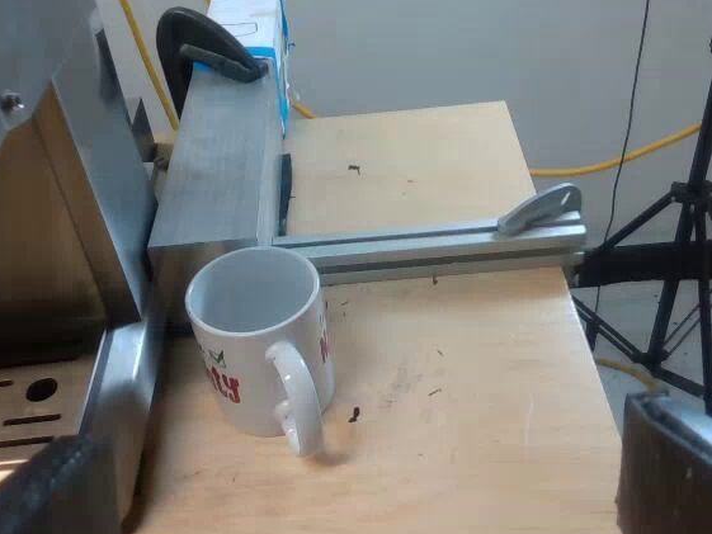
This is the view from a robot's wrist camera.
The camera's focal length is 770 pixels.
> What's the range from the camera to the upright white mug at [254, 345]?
around 438 mm
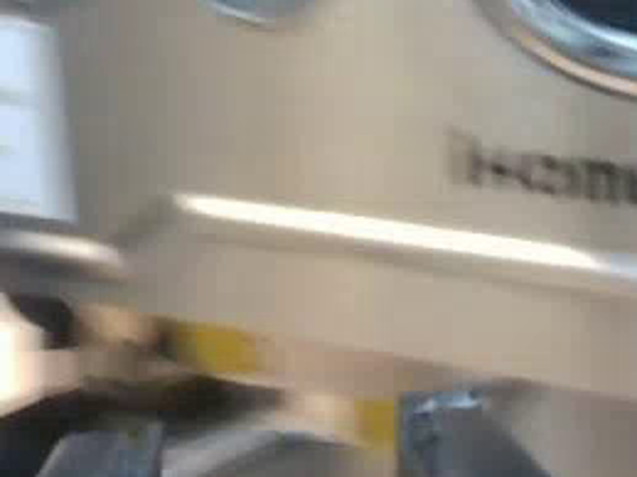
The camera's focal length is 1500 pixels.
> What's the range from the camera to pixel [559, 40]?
around 158 mm
